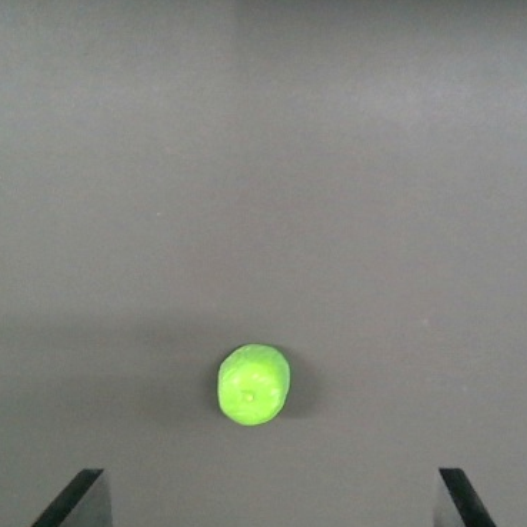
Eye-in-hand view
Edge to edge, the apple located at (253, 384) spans seven centimetres.
